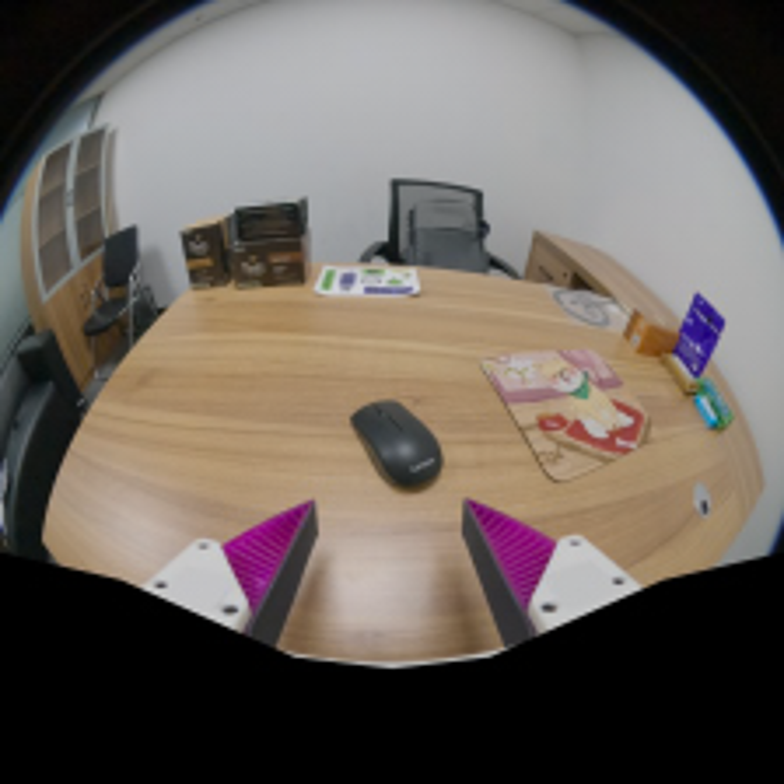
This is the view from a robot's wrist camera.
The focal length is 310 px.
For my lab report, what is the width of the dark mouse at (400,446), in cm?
5.7 centimeters
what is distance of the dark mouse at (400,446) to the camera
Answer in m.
0.272 meters
